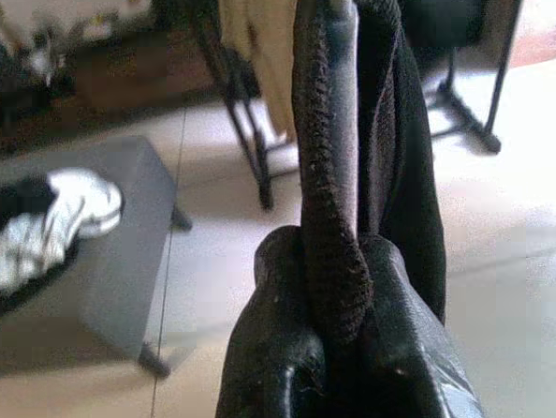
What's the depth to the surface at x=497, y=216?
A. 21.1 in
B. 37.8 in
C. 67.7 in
B. 37.8 in
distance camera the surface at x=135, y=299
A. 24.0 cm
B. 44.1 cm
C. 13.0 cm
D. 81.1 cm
D. 81.1 cm
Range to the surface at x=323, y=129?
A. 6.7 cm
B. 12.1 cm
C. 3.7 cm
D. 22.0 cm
A. 6.7 cm
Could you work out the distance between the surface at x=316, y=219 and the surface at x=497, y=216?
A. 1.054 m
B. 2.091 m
A. 1.054 m
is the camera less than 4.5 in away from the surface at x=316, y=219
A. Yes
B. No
A. Yes
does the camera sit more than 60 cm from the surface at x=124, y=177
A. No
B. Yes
B. Yes
